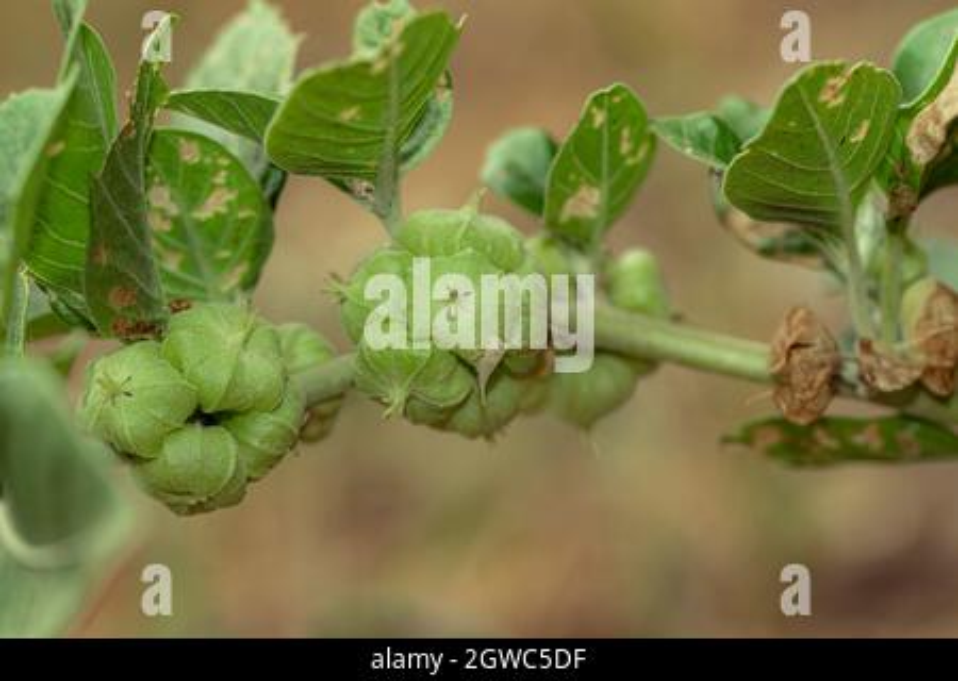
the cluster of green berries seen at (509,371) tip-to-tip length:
2 cm
